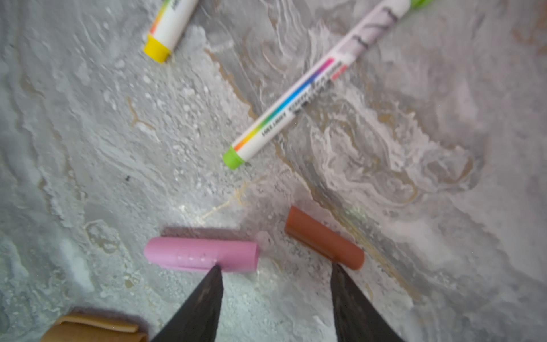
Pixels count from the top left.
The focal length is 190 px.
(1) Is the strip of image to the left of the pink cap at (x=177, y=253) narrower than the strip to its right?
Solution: Yes
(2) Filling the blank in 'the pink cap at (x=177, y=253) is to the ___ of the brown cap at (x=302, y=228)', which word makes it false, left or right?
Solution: Right
